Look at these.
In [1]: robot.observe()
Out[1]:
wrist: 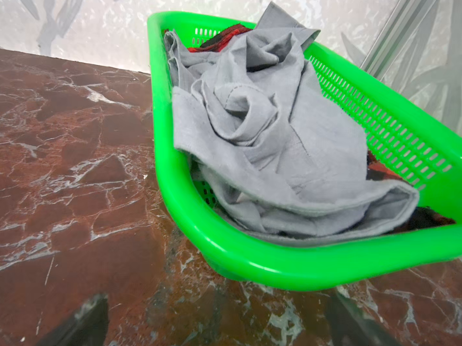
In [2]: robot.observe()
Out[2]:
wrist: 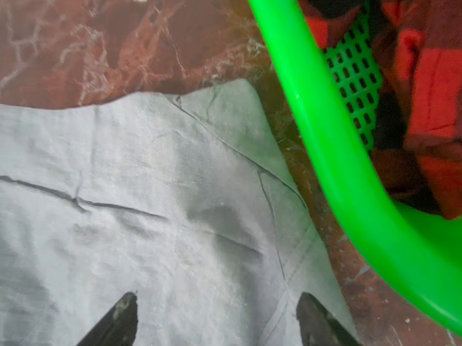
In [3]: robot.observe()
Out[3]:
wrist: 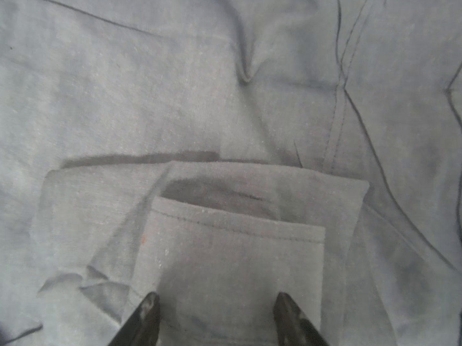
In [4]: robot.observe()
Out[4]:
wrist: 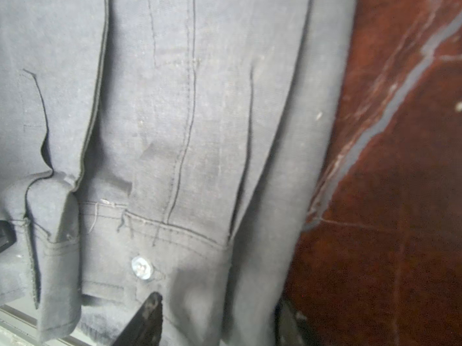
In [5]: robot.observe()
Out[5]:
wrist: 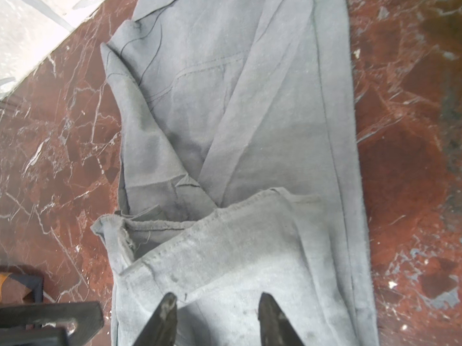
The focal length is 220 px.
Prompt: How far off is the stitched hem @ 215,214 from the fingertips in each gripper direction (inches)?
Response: 0.1 inches to the right, 0.3 inches up and 2.0 inches forward from the fingertips.

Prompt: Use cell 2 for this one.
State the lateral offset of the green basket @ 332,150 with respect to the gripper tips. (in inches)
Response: I'd say 1.7 inches to the right.

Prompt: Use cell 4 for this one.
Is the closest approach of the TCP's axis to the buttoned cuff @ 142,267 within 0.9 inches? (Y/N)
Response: N

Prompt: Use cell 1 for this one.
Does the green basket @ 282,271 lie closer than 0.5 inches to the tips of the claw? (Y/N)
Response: N

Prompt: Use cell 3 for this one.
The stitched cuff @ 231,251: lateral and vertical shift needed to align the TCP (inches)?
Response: About 0.3 inches to the right and 0.8 inches up.

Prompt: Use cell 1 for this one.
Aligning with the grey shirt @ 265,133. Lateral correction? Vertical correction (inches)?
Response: 1.4 inches to the right and 1.8 inches up in the gripper frame.

